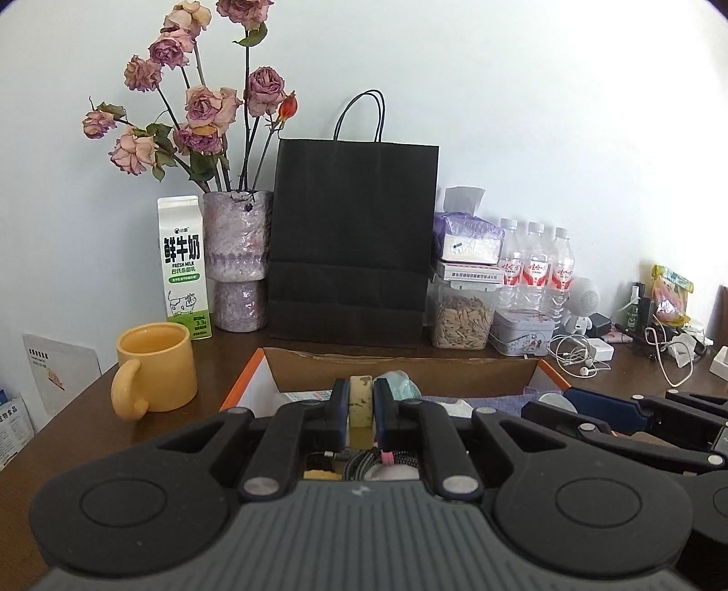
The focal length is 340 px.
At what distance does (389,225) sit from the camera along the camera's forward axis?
0.51 metres

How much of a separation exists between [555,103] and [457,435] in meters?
0.74

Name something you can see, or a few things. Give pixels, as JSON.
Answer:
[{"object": "yellowish block", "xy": [361, 400]}]

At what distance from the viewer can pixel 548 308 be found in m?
0.61

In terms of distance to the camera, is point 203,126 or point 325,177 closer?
point 203,126

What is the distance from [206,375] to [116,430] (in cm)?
15.7

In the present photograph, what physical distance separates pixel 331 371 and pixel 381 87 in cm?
50.8

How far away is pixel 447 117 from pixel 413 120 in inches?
2.60

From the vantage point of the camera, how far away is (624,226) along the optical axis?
1.960ft

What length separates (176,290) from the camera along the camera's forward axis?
0.47 metres

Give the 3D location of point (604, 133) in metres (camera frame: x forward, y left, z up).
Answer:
(0.540, -0.537, 0.376)

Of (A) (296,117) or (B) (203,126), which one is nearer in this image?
(B) (203,126)

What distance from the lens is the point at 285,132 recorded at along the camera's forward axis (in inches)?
22.12

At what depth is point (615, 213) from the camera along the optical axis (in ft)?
1.94

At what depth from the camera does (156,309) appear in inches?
26.15

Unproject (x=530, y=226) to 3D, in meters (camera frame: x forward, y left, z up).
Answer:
(0.586, -0.325, 0.148)

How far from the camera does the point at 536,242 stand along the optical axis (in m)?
0.59

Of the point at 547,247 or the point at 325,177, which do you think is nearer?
the point at 325,177
